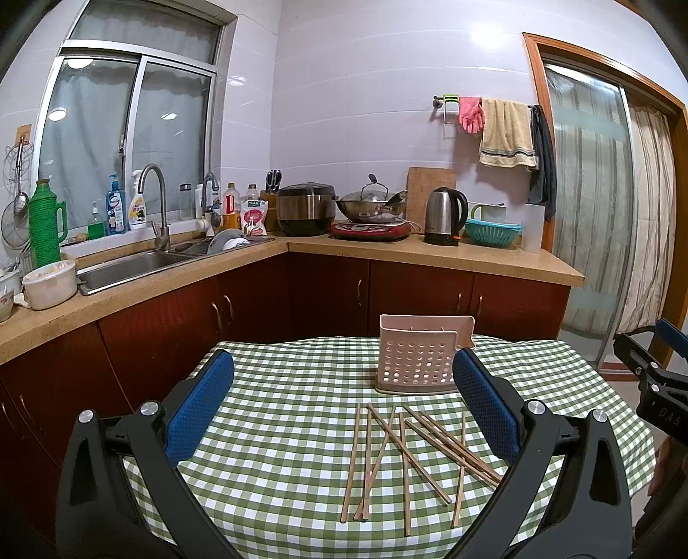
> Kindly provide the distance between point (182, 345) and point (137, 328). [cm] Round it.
16
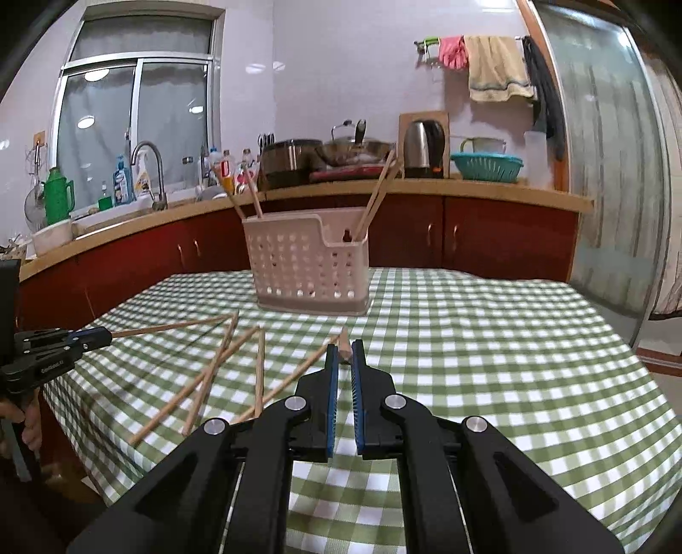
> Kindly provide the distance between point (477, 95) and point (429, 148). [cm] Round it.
45
